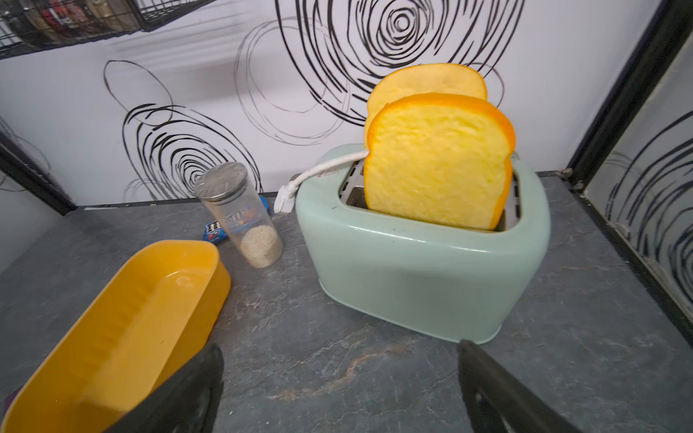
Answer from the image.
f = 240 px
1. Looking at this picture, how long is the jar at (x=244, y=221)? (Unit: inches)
Roughly 6.3 inches.
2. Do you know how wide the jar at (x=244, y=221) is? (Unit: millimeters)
62 millimeters, roughly.
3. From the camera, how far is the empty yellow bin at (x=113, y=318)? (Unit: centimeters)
34.6 centimeters, roughly.
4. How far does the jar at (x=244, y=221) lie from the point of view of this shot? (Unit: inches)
Maybe 13.0 inches.
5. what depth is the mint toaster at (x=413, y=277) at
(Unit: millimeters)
The camera is 215 millimeters from the mint toaster at (x=413, y=277).
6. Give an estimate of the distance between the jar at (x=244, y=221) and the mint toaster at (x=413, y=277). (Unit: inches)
Roughly 9.1 inches in a straight line.
